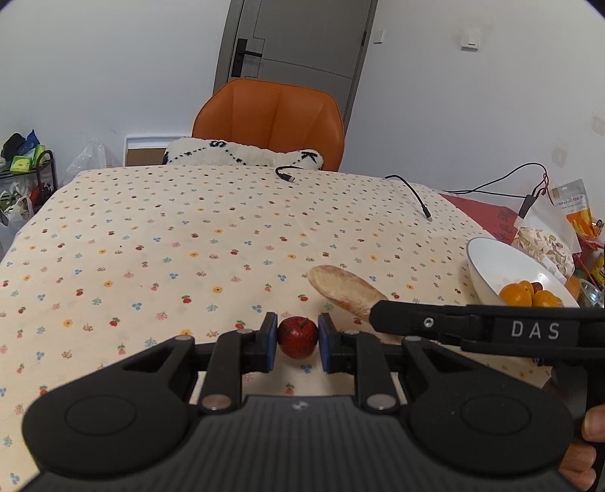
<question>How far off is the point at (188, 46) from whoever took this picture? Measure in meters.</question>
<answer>Roughly 1.140 meters from the viewpoint.</answer>
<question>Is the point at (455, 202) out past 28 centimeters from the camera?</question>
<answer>yes</answer>
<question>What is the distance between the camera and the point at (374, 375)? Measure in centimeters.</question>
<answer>It's about 7.2 centimeters away.</answer>
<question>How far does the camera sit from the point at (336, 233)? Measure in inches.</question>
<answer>Roughly 12.7 inches from the viewpoint.</answer>
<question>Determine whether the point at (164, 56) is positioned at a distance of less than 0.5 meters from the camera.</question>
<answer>no</answer>
